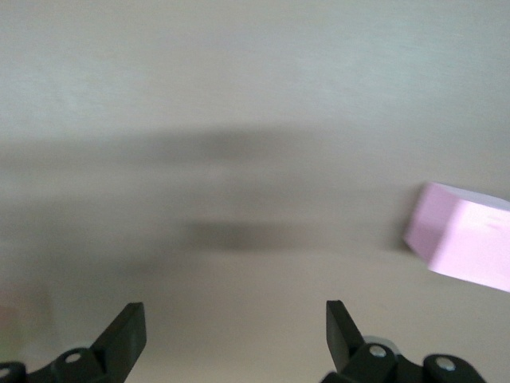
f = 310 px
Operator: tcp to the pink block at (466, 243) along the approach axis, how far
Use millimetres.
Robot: 64 mm
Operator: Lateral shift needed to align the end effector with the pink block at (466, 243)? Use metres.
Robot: right 0.167 m
